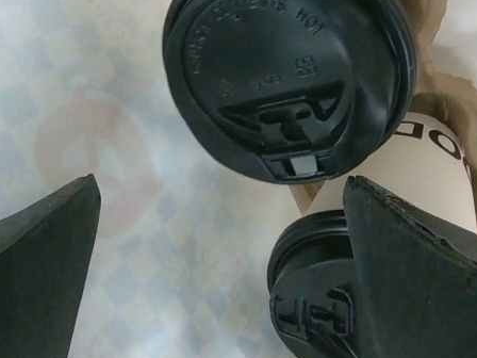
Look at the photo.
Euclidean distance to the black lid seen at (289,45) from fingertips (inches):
2.0
